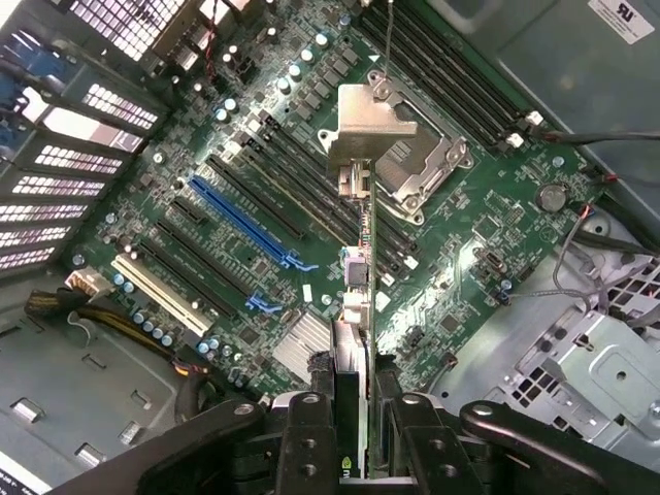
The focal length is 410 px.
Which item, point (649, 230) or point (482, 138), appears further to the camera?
point (649, 230)

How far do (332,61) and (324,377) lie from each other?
0.239 metres

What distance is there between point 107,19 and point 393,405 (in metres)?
0.234

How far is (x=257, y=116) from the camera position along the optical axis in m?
0.296

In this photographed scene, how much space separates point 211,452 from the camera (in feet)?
0.296

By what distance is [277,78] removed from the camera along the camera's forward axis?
29.5 centimetres

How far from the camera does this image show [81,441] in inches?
8.14

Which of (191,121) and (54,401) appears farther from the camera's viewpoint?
(191,121)

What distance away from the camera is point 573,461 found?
0.269 feet

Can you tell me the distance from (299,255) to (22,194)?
175mm

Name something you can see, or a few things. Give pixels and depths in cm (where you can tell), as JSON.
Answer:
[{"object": "gpu", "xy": [359, 308]}, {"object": "CPU socket", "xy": [423, 170], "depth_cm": 30.2}]

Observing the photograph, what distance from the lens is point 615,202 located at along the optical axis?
12.79 inches

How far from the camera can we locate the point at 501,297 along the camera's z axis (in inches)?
11.92

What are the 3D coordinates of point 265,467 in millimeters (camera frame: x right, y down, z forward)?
(-15, 53, 99)

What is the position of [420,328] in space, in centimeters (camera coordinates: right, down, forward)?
(7.2, 6.0, 32.0)

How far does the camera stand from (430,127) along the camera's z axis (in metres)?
0.299

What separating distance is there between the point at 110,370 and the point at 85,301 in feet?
0.162
